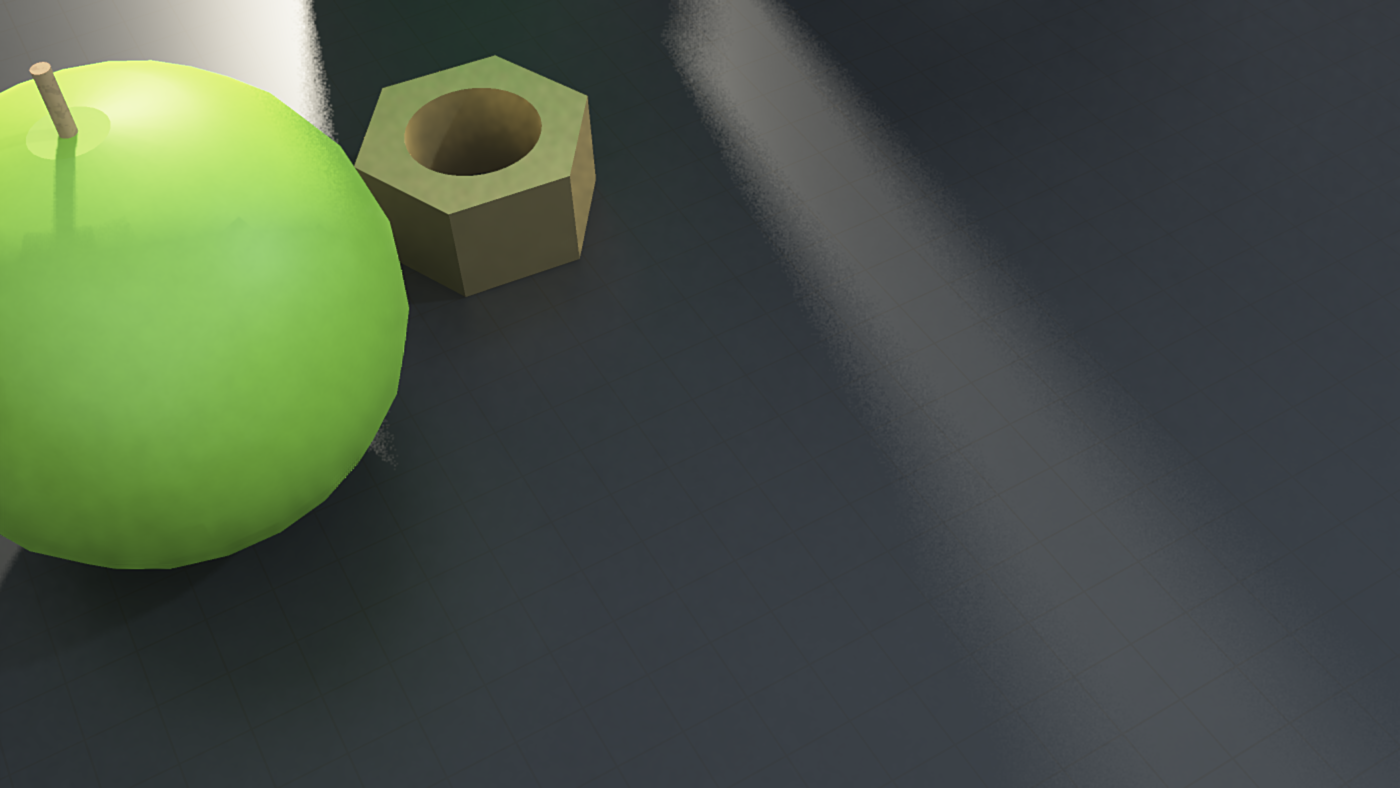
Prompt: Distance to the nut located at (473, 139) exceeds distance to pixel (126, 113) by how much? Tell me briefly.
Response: Measured from the camera, the nut located at (473, 139) sits behind pixel (126, 113) by 8.8 centimeters.

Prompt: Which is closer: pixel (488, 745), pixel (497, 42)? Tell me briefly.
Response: Of pixel (488, 745) and pixel (497, 42), nearest the camera position is pixel (488, 745).

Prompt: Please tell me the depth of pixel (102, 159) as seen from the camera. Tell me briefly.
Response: Pixel (102, 159) has a depth from the camera of 18.8 centimeters.

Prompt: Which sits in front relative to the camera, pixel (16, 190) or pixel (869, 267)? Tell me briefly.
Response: Checking pixel (16, 190) against pixel (869, 267), the one with less depth is pixel (16, 190).

